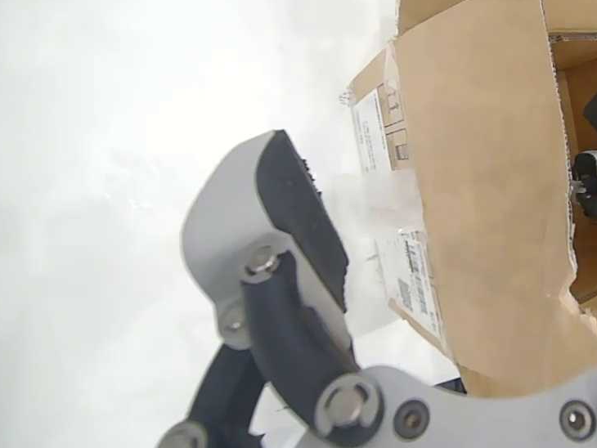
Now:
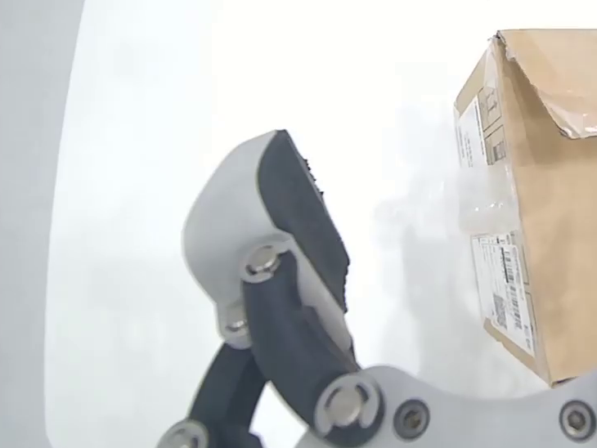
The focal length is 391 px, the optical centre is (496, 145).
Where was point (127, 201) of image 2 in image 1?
out of view
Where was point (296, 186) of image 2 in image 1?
on the gripper
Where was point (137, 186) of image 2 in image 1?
out of view
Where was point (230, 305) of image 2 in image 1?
on the gripper
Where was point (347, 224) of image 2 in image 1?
[138, 220]
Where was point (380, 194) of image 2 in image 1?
[182, 186]
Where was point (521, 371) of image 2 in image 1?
hidden
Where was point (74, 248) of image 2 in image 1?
out of view
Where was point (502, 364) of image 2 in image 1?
hidden
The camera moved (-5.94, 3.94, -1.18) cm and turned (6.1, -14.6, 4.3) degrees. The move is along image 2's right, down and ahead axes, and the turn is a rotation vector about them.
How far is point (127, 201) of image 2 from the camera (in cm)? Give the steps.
Match in image 1: out of view, so can't triangulate
Estimated depth ≈ 31.5 cm
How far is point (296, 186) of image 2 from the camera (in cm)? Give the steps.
Match in image 1: it moves with the camera, so can't triangulate
Estimated depth ≈ 9.9 cm
